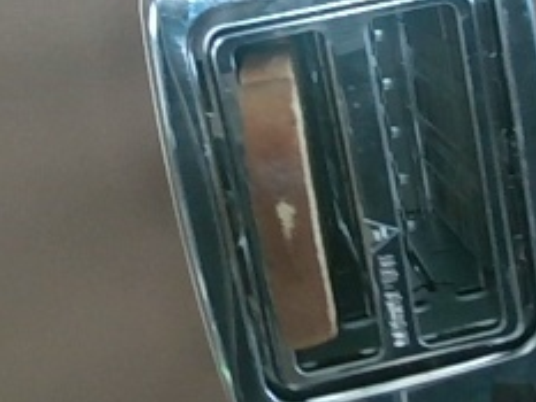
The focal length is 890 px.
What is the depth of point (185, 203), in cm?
35.1
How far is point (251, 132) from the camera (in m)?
0.315
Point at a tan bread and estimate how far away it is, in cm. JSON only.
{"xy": [277, 152], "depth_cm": 31.2}
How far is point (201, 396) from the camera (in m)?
0.556
